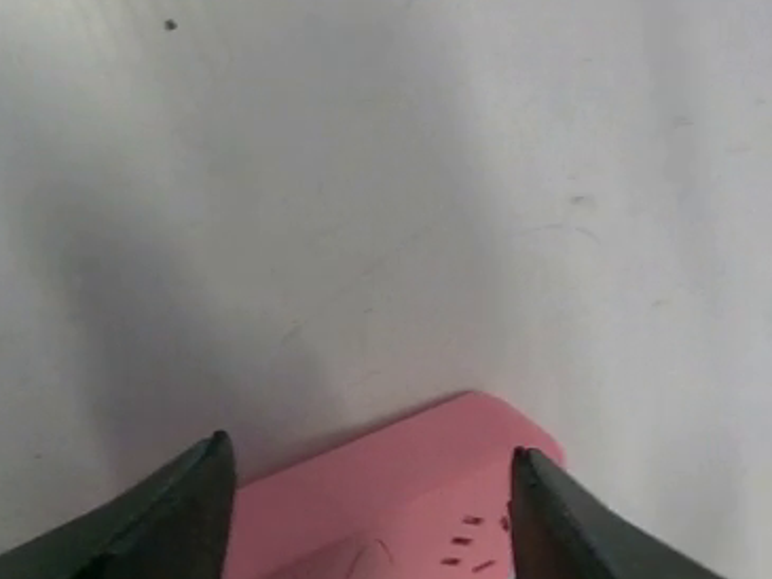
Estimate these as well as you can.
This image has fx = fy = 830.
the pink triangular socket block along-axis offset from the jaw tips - 0.8 cm.
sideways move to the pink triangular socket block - Left: 0.3 cm.
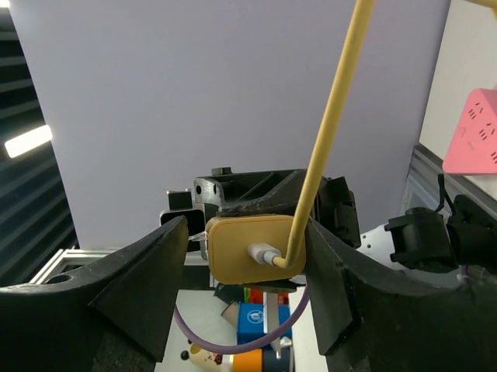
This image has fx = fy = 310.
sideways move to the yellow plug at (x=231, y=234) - Left: 0.4 cm.
